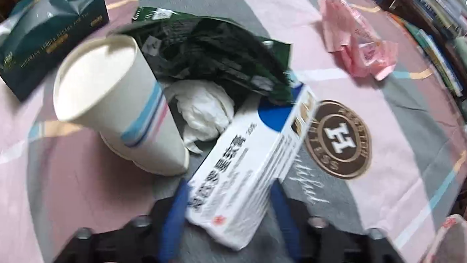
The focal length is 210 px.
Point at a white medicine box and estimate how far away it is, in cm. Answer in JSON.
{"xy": [254, 158], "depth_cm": 12.9}
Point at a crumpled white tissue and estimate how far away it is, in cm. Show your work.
Position in the image: (204, 112)
Edge pixels: (183, 119), (232, 100)
Size in pixels = sqrt((232 - 183)^2 + (119 - 100)^2) = 53 px
Actual size ≈ 3.7 cm
Depth = focal length * actual size / size in pixels = 210 * 3.7 / 53 = 14.7 cm
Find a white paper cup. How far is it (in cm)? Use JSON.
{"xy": [118, 105], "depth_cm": 7.6}
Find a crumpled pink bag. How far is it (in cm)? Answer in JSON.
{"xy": [357, 38], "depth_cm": 19.3}
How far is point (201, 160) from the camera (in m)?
0.151
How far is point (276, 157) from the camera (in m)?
0.134
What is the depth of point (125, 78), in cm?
7.4
